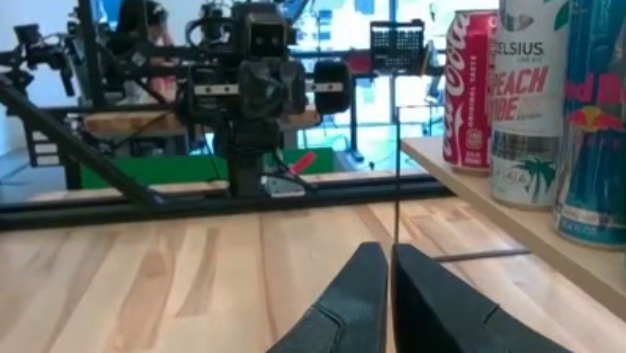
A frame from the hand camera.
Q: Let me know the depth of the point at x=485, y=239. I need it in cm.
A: The point at x=485, y=239 sits about 61.1 cm away.
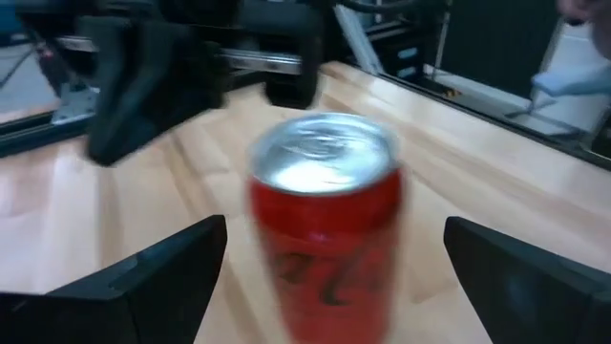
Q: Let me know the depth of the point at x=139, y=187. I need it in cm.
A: The point at x=139, y=187 sits about 31.5 cm away.
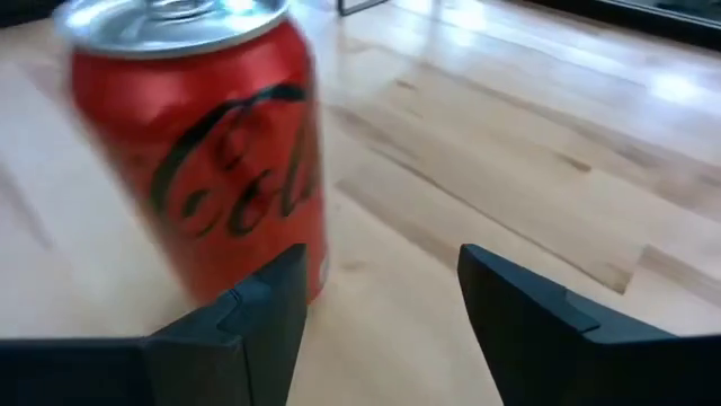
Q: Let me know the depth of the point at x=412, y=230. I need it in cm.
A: The point at x=412, y=230 sits about 20.2 cm away.
